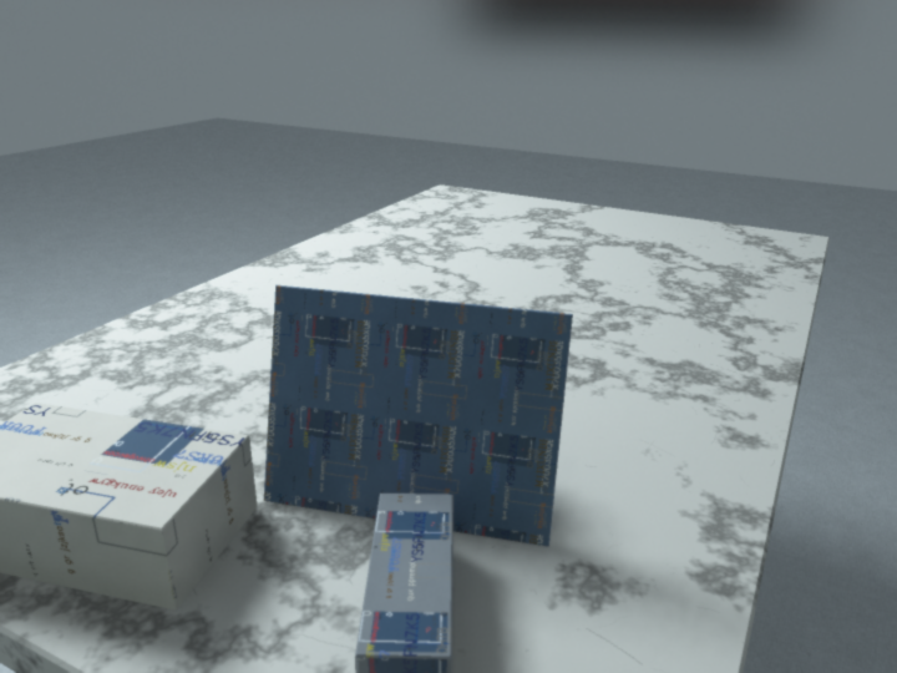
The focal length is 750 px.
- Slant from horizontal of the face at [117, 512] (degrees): 1
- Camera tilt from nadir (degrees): 66
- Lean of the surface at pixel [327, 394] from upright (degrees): 18
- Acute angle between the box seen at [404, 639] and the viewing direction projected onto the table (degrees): 0
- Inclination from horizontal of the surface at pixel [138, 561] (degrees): 90
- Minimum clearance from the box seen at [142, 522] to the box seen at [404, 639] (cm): 8.5
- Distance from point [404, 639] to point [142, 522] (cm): 14.3
